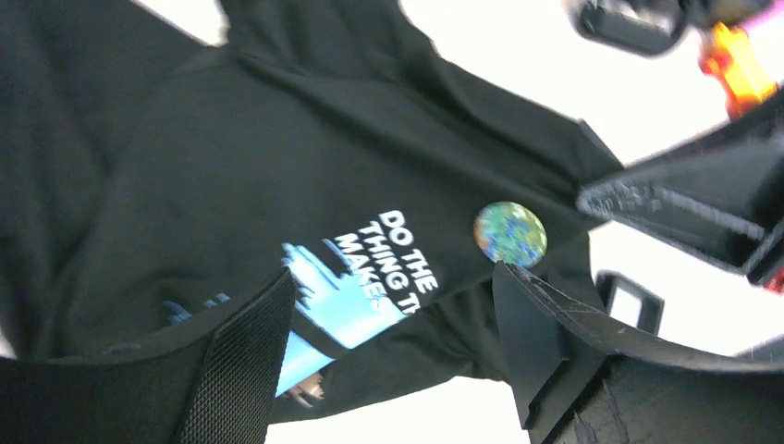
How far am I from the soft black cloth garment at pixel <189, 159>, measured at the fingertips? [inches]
around 6.5 inches
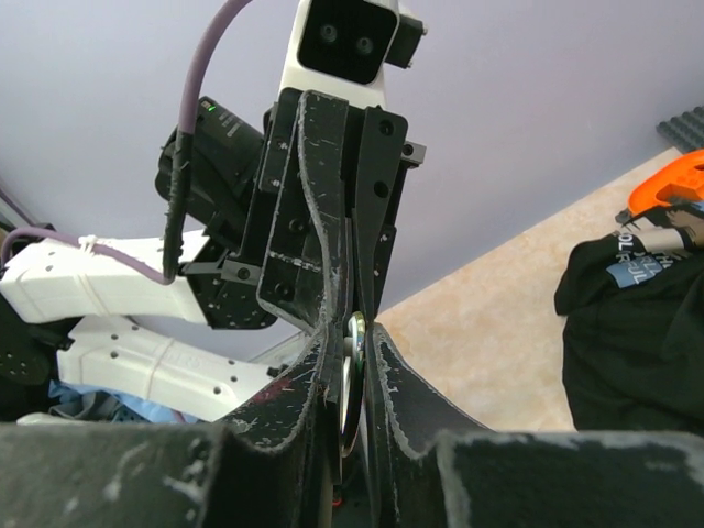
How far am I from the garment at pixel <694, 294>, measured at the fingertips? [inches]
around 14.8 inches
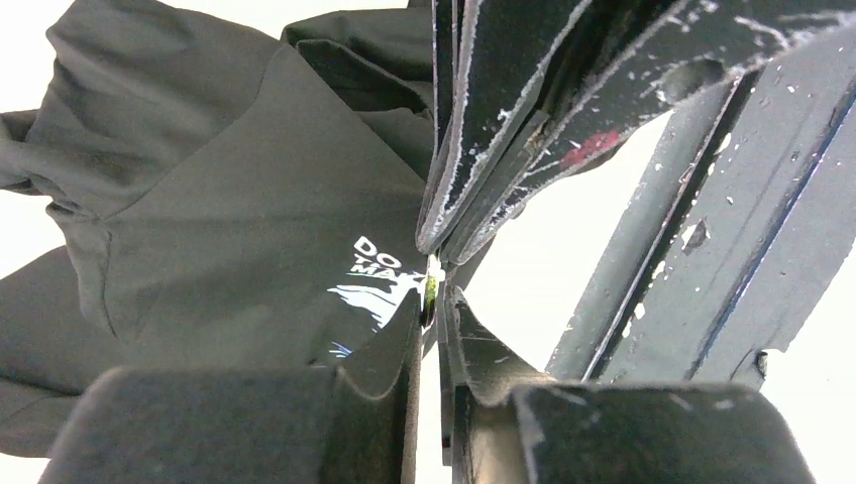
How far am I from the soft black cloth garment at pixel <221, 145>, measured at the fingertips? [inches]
around 6.9 inches
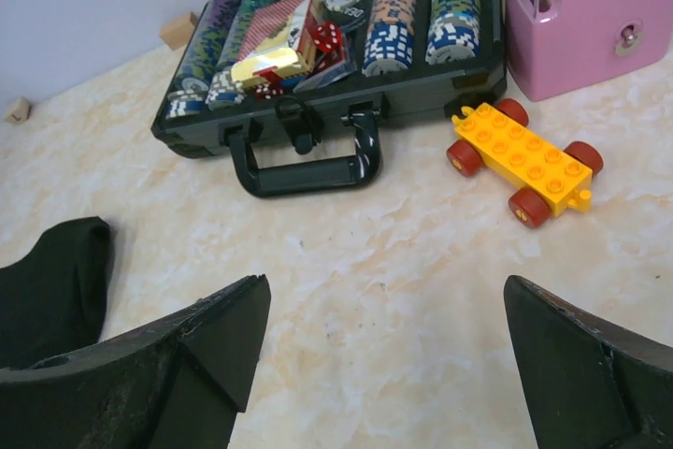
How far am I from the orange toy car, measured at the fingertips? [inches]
around 6.3 inches
